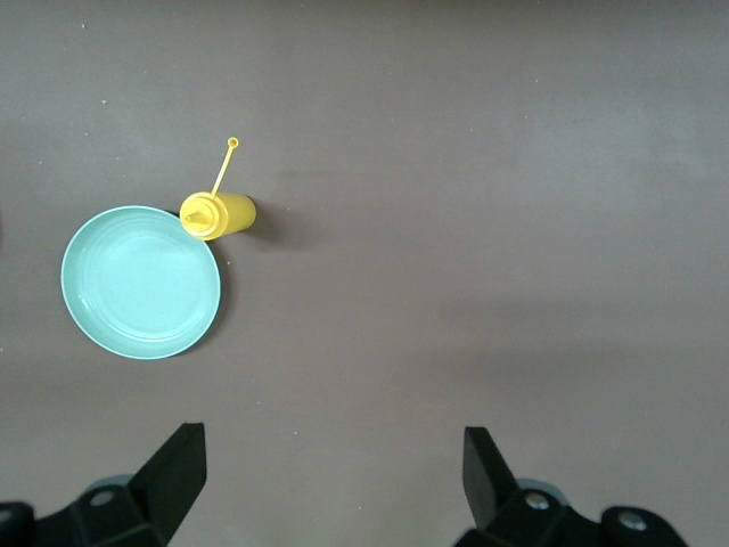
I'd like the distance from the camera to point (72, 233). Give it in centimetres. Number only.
56.7
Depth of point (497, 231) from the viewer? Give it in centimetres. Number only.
58.9
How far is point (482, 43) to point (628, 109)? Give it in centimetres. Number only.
21.1
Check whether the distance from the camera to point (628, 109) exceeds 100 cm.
no
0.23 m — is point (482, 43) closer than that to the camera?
no
